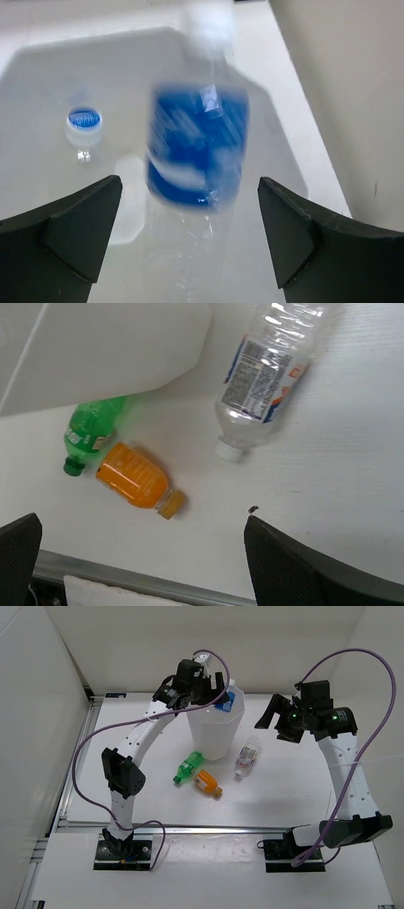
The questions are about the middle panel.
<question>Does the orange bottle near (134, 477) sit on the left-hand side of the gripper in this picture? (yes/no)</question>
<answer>yes</answer>
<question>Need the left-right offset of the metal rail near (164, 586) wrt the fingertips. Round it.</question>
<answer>right by 2 centimeters</answer>
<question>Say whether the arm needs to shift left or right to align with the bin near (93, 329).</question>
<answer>left</answer>
